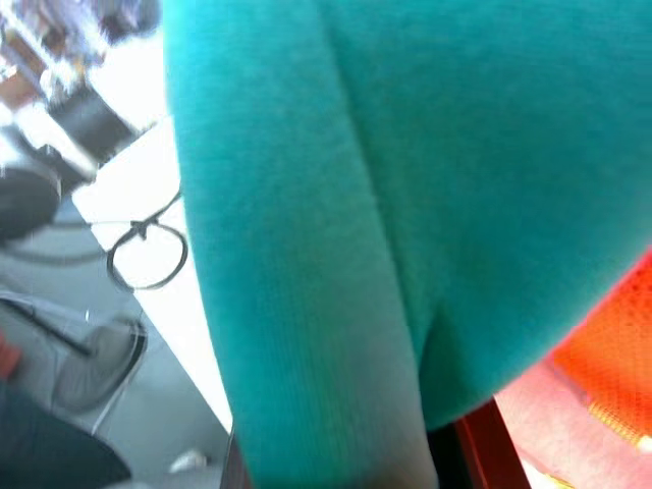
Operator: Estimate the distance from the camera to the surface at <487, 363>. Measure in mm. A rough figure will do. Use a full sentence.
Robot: From the viewpoint of this photo, the surface at <487, 363> is 60 mm away.
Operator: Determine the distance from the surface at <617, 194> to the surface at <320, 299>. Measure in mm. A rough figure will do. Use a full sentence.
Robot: Measured in 3D, the distance from the surface at <617, 194> to the surface at <320, 299> is 44 mm.
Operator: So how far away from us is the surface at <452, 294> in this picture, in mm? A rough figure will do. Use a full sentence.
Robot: The range from the camera to the surface at <452, 294> is 60 mm.
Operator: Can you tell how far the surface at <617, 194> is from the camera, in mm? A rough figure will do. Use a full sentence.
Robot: The surface at <617, 194> appears at a camera distance of 55 mm.
